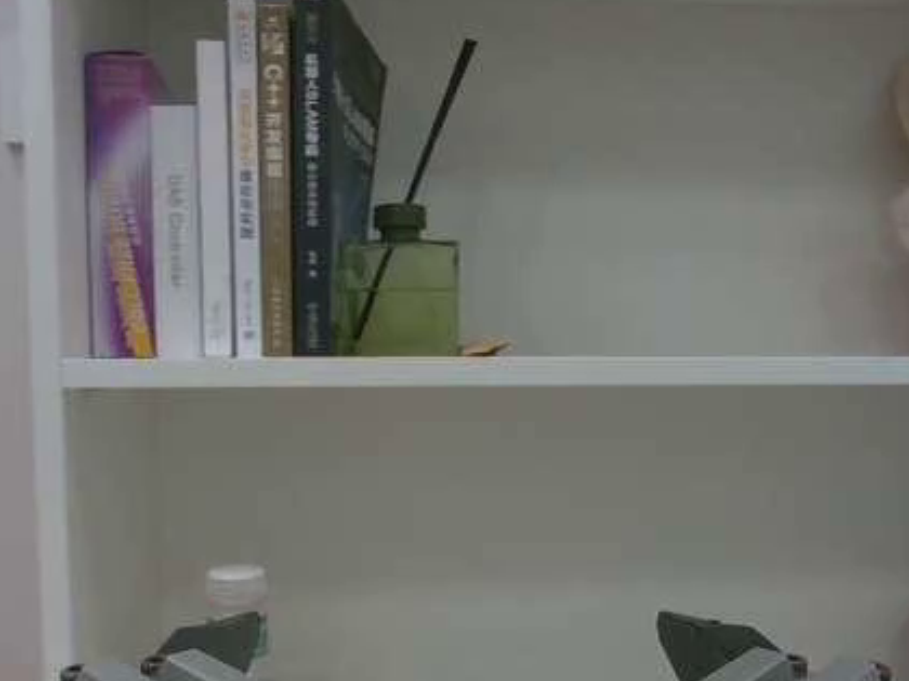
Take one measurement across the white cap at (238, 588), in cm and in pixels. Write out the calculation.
Actual size ≈ 4.0 cm
Edge pixels: (206, 588), (267, 588)
Apparent size = 267 − 206 = 61 px
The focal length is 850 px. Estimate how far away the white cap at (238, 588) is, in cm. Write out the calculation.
Distance = focal length × actual size ÷ apparent size = 850 × 4.0 ÷ 61 = 55.7 cm
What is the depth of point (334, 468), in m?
0.781
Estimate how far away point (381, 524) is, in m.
0.788
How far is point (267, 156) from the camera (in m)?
0.570
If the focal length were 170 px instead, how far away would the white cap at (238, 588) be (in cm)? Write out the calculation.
Distance = focal length × actual size ÷ apparent size = 170 × 4.0 ÷ 61 = 11.1 cm
